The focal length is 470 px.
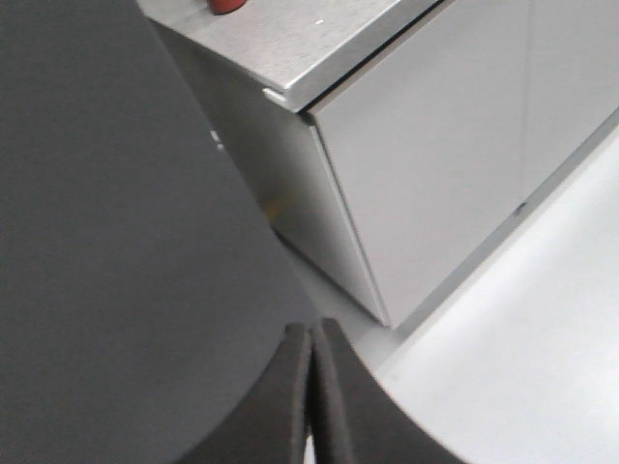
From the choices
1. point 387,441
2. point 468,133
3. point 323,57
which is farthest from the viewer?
point 468,133

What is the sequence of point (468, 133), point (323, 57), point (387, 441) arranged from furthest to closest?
point (468, 133) > point (323, 57) > point (387, 441)

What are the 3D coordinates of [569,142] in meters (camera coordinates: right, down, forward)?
(0.595, -0.185, 1.112)

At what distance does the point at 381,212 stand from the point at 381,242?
0.241ft

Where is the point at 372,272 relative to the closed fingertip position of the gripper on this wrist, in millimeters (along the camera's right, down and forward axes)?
(111, 62, 768)

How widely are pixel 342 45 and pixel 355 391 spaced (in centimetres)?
58.9

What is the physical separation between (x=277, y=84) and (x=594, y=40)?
69.2 centimetres

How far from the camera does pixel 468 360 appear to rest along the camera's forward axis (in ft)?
3.076

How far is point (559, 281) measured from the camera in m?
0.968

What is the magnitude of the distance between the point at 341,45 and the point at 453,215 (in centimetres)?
47.4

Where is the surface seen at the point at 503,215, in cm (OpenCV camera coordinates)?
(43.6, -1.6, 109.2)

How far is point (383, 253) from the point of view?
0.875 m

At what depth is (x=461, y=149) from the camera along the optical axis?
840mm

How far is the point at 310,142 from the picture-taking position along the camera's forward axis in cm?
64.4

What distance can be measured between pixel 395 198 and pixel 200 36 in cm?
41.3

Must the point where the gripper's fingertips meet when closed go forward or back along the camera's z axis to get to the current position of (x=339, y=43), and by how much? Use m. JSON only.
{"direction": "forward", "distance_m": 0.505}

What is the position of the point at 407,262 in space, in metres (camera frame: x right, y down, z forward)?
(0.189, 0.081, 0.949)

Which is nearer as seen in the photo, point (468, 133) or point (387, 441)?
point (387, 441)

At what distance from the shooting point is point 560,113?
39.76 inches

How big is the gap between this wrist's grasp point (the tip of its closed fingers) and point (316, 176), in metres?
0.611

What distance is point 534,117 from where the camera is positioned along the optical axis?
37.12 inches

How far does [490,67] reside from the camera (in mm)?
762

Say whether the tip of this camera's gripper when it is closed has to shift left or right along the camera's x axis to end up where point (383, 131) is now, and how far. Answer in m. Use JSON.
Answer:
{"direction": "right", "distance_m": 0.101}

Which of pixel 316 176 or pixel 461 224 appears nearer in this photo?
pixel 316 176

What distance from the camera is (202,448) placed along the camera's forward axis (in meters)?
0.066

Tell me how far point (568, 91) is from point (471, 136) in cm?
30.1

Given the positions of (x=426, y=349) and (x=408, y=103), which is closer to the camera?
(x=408, y=103)
